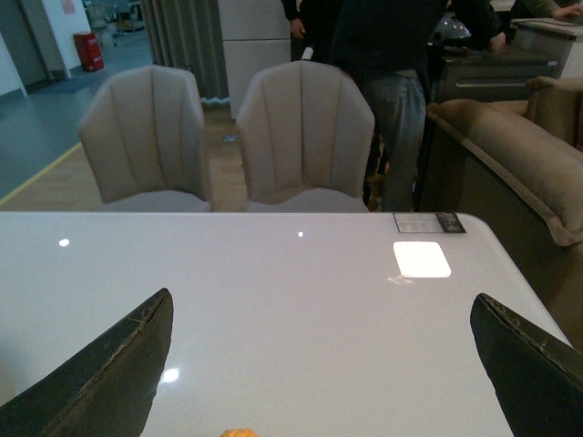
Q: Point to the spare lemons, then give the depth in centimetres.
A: The camera can't see the spare lemons from here.
Q: Please tell me the depth of pixel column 34, row 395 as seen from the camera. Reply in plain English.
A: Maybe 6.3 cm.
Q: Is a sofa visible? (Y/N)
A: Y
Q: How far apart, point to point, are pixel column 249, row 417 and pixel column 446, row 260? Reply in plain English.
A: Roughly 45.7 cm.
